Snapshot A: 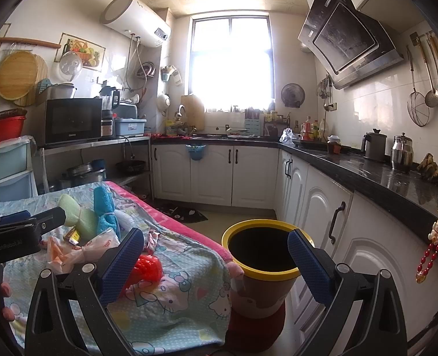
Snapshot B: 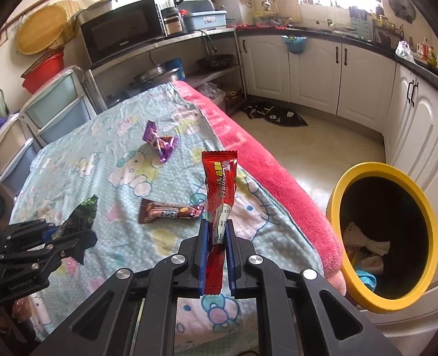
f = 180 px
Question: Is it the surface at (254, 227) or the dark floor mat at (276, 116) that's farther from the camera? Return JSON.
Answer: {"value": "dark floor mat at (276, 116)"}

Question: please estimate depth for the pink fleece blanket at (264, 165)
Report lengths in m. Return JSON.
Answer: {"value_m": 0.23}

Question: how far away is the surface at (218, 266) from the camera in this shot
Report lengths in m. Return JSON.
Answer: {"value_m": 0.10}

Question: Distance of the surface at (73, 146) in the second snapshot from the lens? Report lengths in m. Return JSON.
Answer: {"value_m": 0.45}

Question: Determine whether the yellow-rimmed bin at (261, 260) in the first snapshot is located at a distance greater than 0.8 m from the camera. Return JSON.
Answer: {"value": false}

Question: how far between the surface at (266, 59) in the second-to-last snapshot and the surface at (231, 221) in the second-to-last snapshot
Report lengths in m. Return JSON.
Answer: {"value_m": 2.04}

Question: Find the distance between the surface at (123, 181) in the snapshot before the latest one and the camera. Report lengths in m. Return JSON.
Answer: {"value_m": 1.34}

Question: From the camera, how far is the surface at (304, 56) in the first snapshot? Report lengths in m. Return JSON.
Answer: {"value_m": 1.68}

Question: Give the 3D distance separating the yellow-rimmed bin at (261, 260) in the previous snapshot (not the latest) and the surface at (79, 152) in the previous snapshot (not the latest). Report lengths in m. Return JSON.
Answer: {"value_m": 1.57}

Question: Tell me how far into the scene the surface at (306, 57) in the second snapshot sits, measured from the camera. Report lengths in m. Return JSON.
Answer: {"value_m": 0.94}

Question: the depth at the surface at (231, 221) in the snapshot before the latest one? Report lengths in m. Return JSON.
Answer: {"value_m": 1.61}

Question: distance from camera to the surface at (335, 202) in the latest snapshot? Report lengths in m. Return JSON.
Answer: {"value_m": 0.22}

